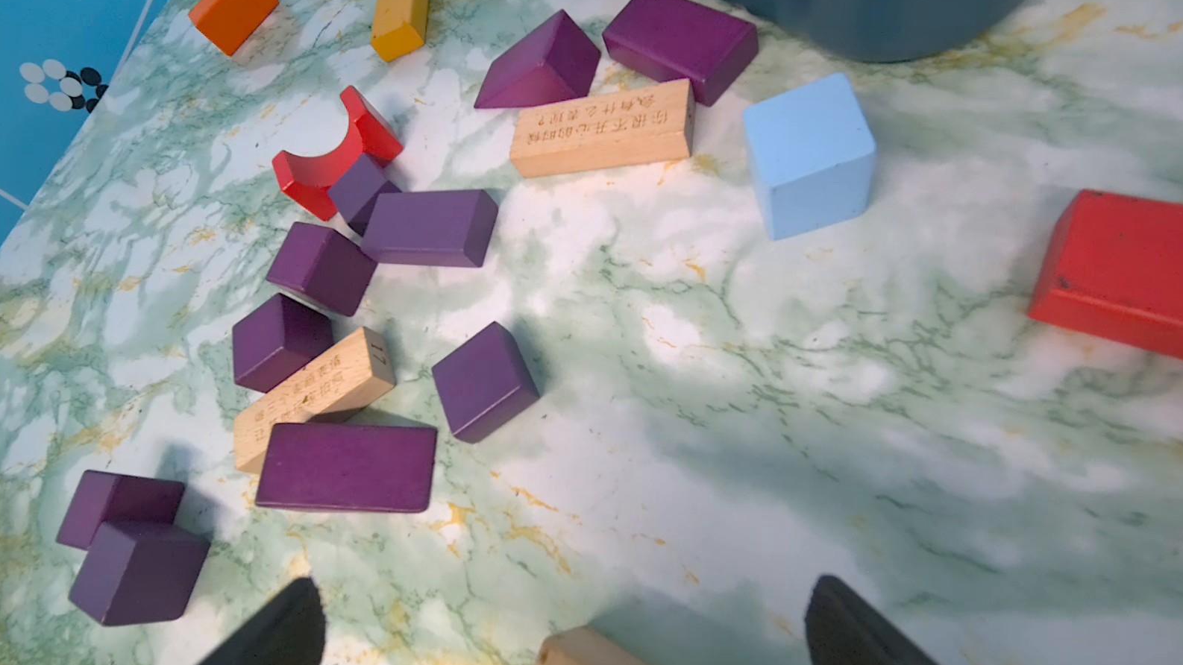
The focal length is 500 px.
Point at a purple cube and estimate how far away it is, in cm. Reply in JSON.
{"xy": [485, 384], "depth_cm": 17.7}
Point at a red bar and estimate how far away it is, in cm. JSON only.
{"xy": [1137, 282], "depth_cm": 11.7}
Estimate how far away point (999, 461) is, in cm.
12.6
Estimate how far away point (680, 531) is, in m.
0.148
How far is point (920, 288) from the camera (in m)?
0.148
